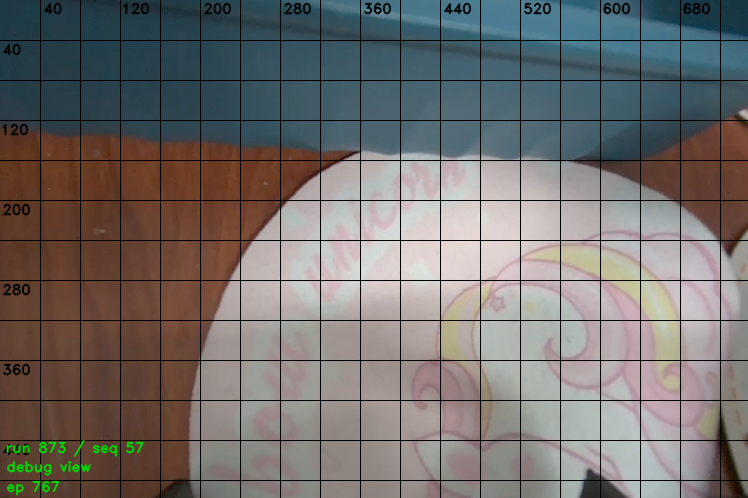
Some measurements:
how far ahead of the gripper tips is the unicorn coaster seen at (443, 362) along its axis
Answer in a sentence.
For the fingertips to be even with the unicorn coaster seen at (443, 362), the arm must advance 0.03 m.
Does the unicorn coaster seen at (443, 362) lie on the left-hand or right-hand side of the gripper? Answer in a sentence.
Compared with the jaws, the unicorn coaster seen at (443, 362) is off to the right.
